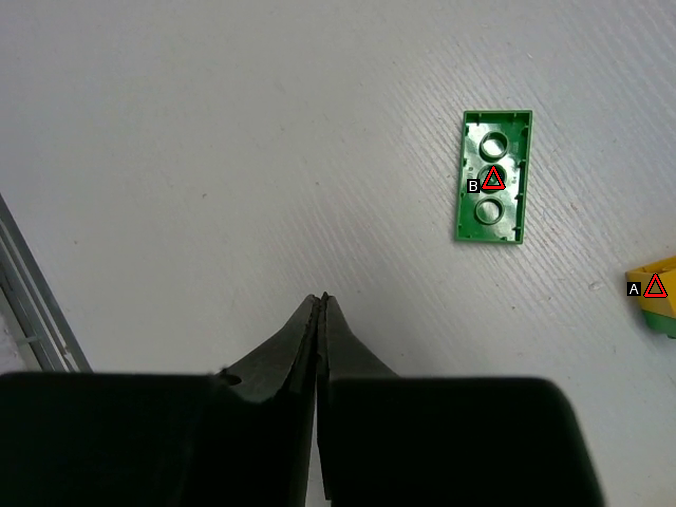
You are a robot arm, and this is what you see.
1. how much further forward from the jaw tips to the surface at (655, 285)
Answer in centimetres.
2.0 centimetres
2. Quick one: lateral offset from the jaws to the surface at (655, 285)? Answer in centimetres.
right 14.0 centimetres
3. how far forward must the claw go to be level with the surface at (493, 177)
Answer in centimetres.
8.1 centimetres
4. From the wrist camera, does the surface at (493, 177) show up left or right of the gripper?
right
